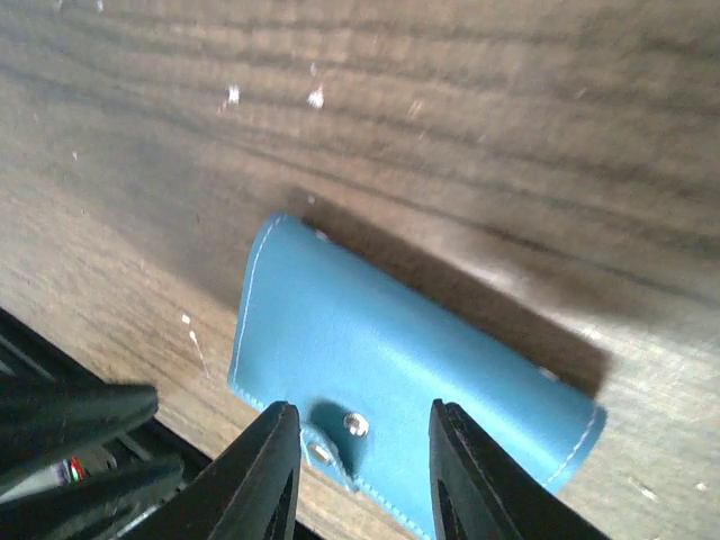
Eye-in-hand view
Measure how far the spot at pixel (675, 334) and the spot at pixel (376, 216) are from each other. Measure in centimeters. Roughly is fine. 8 cm
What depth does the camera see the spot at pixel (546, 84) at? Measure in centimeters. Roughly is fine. 9 cm
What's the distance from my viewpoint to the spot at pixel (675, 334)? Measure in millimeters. 99 mm
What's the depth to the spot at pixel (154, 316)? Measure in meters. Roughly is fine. 0.22 m
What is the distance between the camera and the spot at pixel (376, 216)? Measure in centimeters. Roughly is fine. 13 cm
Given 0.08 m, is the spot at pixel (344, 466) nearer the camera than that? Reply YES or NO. NO
